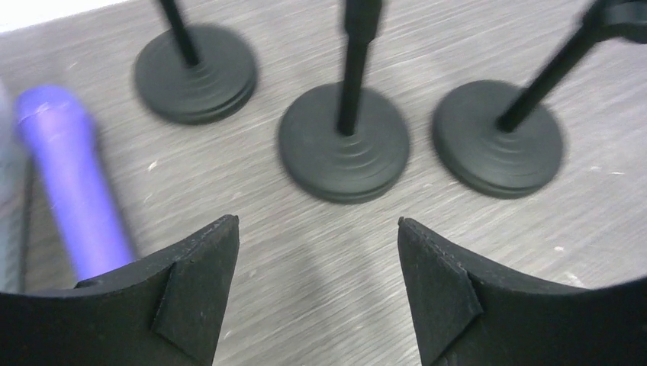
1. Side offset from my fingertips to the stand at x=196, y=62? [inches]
Left by 4.3 in
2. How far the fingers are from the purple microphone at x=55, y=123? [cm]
21.4 cm
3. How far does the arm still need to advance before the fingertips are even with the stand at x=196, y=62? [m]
0.184 m
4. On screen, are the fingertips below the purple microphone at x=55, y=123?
Yes
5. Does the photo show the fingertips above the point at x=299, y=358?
Yes
